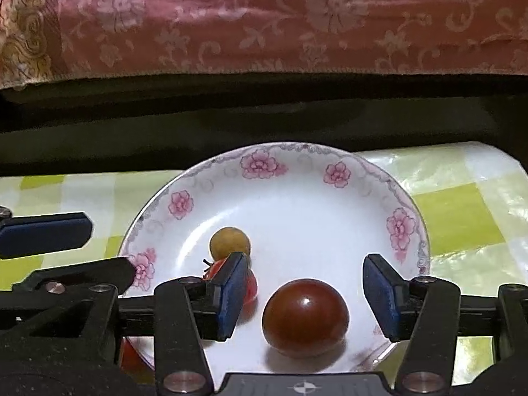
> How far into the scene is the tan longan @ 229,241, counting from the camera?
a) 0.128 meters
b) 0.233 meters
b
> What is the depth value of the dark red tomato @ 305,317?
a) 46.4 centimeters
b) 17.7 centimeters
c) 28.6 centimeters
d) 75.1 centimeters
b
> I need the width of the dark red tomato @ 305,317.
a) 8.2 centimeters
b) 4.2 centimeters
b
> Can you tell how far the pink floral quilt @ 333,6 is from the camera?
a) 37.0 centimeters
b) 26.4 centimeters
b
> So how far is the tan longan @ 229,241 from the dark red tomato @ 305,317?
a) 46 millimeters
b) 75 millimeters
b
